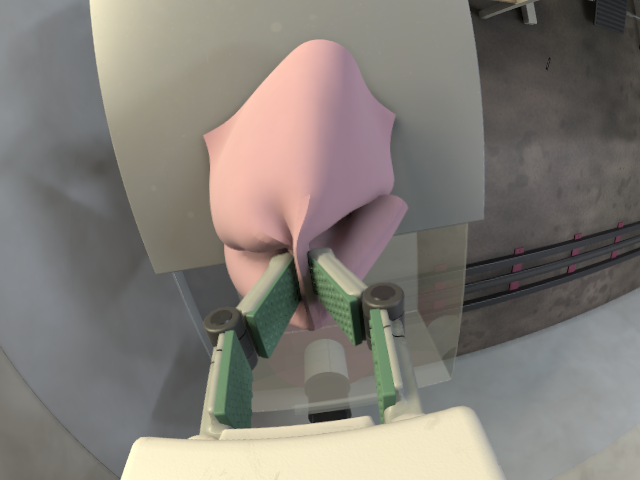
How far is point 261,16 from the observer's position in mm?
238

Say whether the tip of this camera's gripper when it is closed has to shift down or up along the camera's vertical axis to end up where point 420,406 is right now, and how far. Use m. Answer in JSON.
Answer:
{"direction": "down", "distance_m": 0.026}

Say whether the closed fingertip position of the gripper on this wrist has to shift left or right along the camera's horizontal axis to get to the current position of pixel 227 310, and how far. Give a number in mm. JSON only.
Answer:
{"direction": "left", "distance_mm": 29}

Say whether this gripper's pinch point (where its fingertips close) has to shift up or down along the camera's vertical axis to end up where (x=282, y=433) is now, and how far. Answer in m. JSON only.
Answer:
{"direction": "down", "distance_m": 0.022}

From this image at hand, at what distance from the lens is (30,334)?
460 mm

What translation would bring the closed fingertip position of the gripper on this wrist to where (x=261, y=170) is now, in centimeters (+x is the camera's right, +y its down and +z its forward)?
(-2.3, -5.6, 0.4)

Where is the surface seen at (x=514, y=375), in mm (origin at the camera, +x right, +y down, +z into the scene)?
(1059, 738, 1397)

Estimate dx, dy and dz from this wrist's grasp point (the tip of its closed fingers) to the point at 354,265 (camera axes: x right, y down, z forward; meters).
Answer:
(0.028, -0.005, 0.032)

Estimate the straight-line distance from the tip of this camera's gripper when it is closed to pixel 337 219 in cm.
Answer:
3.7

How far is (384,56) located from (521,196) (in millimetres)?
1325

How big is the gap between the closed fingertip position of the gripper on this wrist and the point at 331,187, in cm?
4.8

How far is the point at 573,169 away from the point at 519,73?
579 mm

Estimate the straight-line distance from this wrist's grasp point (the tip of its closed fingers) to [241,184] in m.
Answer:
0.061

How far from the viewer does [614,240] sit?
1.395 m

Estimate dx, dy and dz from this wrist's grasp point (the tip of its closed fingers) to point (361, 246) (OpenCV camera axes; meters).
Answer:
(0.034, -0.016, 0.043)

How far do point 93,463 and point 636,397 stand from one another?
2.309 m

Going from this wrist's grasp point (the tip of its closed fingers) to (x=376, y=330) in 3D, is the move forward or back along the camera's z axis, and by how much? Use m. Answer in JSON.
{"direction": "back", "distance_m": 0.058}

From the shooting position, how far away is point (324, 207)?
0.151m

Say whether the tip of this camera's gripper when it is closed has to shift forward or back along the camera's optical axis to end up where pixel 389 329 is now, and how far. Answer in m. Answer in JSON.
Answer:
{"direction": "back", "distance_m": 0.059}

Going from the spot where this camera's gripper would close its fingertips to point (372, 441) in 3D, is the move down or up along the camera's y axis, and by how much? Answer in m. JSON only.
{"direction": "down", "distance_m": 0.018}
